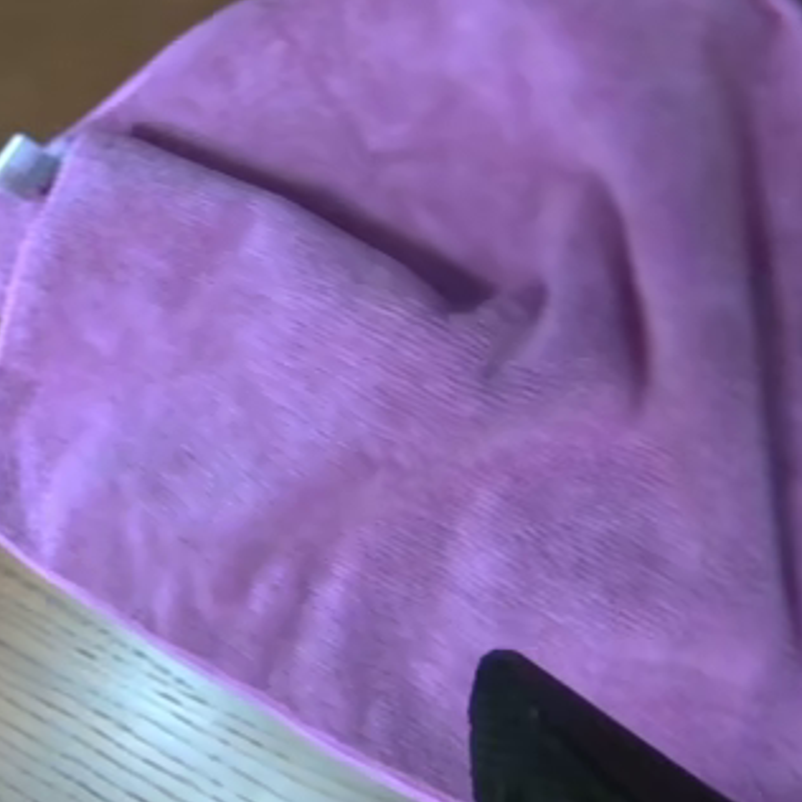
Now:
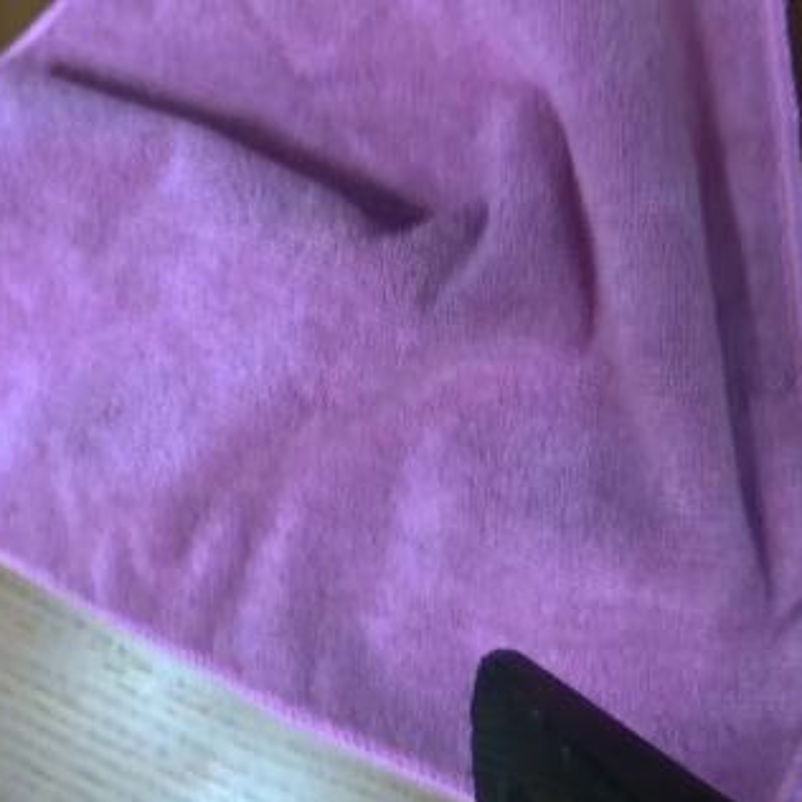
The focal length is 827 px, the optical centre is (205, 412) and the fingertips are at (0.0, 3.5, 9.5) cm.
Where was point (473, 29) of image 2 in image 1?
[539, 121]
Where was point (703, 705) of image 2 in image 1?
[737, 765]
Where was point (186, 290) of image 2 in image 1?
[259, 348]
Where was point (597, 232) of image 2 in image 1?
[652, 319]
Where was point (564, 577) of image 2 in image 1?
[610, 637]
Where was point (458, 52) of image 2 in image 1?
[524, 140]
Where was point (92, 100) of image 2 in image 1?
[177, 165]
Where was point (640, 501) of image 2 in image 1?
[685, 569]
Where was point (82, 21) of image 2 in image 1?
[165, 89]
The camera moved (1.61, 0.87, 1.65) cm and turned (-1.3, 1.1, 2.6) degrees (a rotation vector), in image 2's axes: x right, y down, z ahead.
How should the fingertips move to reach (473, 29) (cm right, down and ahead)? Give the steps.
Same point in image 1: (539, 121)
Lens distortion: small
With the camera's turn undone = (539, 121) rotated by (1.3, -1.1, -2.6) degrees = (509, 87)
Shift in y = 87 - 29 = 58 px
Pixels from centre = 87 - 412 = -325 px
Depth = (focal length · move down - pixels from centre · move ahead) / shift = (827 · 0.87 - (-325) · 1.65) / 58 = (719.49 - (-536.25)) / 58 = 1255.74 / 58 = 21.7 cm
Right of the camera ≈ 7.1 cm
Down from the camera ≈ -10.2 cm
Offset = (right, down, depth) - fingertips = (7.1, -10.2, 21.7) - (0.0, 3.5, 9.5) = (7.1, -13.7, 12.2) cm
Between the fingers? no
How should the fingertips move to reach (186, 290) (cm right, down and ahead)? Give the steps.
Same point in image 1: (259, 348)
Lens distortion: small
With the camera's turn undone = (259, 348) rotated by (1.3, -1.1, -2.6) degrees = (240, 327)
Shift in x = 240 - 186 = 54 px
Pixels from centre = 240 - 205 = 35 px
Depth = (focal length · move right - pixels from centre · move ahead) / shift = (827 · 1.61 - 35 · 1.65) / 54 = (1331.47 - 57.75) / 54 = 1273.72 / 54 = 23.6 cm
Right of the camera = (x - centre x) · depth / focal length = (186 - 205) · 23.6 / 827 = -0.5 cm
Down from the camera = (y - centre y) · depth / focal length = (290 - 412) · 23.6 / 827 = -3.5 cm
Offset = (right, down, depth) - fingertips = (-0.5, -3.5, 23.6) - (0.0, 3.5, 9.5) = (-0.5, -7.0, 14.1) cm
Between the fingers? no
